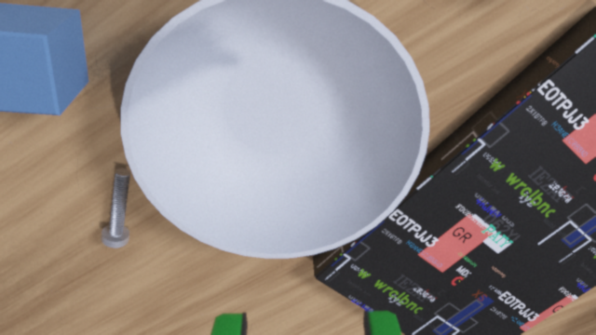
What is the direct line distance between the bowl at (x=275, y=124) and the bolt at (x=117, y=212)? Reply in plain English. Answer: Just about 10.1 cm.
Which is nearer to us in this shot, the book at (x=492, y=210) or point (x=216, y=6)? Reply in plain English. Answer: Point (x=216, y=6) sits closer.
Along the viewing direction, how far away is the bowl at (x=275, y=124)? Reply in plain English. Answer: About 26.1 cm from the camera.
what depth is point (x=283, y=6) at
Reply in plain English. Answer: It's about 21.3 cm away.
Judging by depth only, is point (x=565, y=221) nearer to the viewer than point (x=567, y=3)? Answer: no
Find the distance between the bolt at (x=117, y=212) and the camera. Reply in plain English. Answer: Its depth is about 27.9 cm.
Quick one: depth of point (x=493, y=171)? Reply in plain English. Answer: Roughly 26.2 cm.
